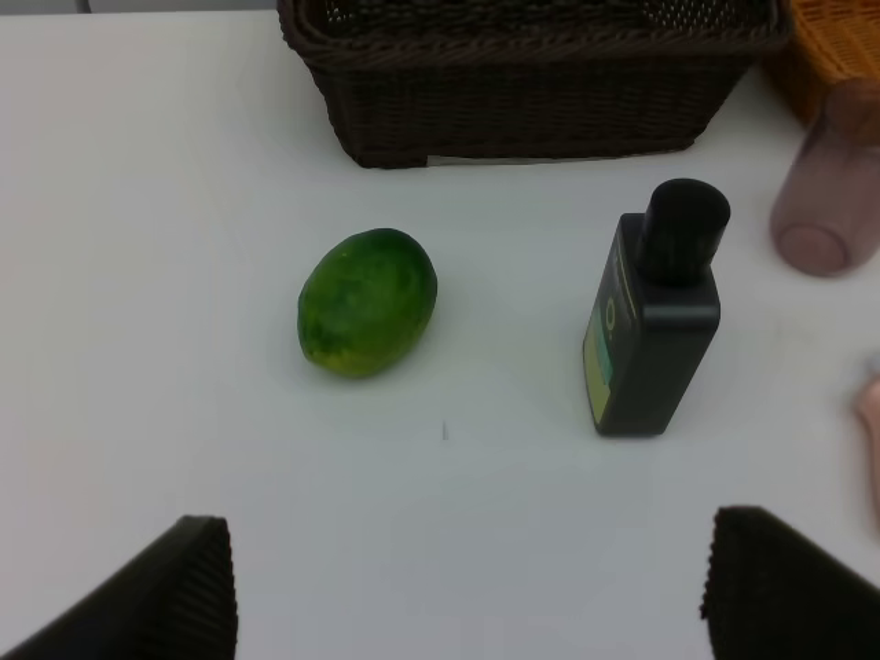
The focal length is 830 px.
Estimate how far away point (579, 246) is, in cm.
50.7
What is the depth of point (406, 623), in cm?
37.0
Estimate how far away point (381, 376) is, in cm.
44.3
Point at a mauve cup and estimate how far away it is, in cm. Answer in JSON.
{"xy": [827, 212], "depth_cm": 46.5}
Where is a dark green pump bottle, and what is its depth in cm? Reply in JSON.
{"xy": [655, 316], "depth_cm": 34.4}
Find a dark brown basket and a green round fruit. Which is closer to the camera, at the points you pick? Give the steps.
Dark brown basket: at (457, 79), depth ≈ 46.1 cm
Green round fruit: at (367, 299), depth ≈ 39.3 cm
Compare the depths: 39.3 < 46.1
Answer: green round fruit
